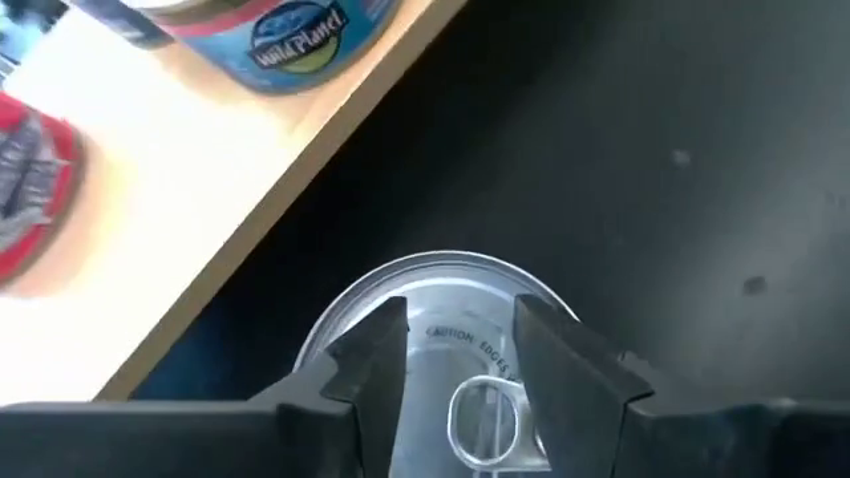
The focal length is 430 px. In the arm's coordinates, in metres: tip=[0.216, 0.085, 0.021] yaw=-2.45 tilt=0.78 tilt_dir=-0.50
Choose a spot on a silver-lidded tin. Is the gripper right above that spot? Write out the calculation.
Silver-lidded tin: at (452, 282)
Where the gripper would land: (487, 330)
Error right in the image ≈ -0.010 m
Error up in the image ≈ 0.015 m
Image right, in the arm's axes = (cos(yaw), sin(yaw)) = (cos(-2.45), sin(-2.45)) = (-0.770, -0.638)
Image up, in the arm's axes = (-sin(yaw), cos(yaw)) = (0.638, -0.770)
Move = error right * image right + error up * image up = -0.010 * (-0.770, -0.638) + 0.015 * (0.638, -0.770) = (0.017, -0.005) m
New position = tip + move = (0.216, 0.085) + (0.017, -0.005) = (0.233, 0.080) m
Distance to move = sqrt(0.017^2 + (-0.005)^2) = 0.018 m
Lined up (within 0.02 m)? 0.018 < 0.02, so yes
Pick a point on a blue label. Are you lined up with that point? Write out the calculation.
Blue label: at (287, 33)
Where the gripper would land: (487, 330)
Error right in the image ≈ -0.042 m
Error up in the image ≈ 0.080 m
Image right, in the arm's axes = (cos(yaw), sin(yaw)) = (cos(-2.45), sin(-2.45)) = (-0.770, -0.638)
Image up, in the arm's axes = (-sin(yaw), cos(yaw)) = (0.638, -0.770)
Move = error right * image right + error up * image up = -0.042 * (-0.770, -0.638) + 0.080 * (0.638, -0.770) = (0.083, -0.035) m
New position = tip + move = (0.216, 0.085) + (0.083, -0.035) = (0.299, 0.050) m
Distance to move = sqrt(0.083^2 + (-0.035)^2) = 0.090 m
Lined up (within 0.02 m)? 0.090 >= 0.02, so no
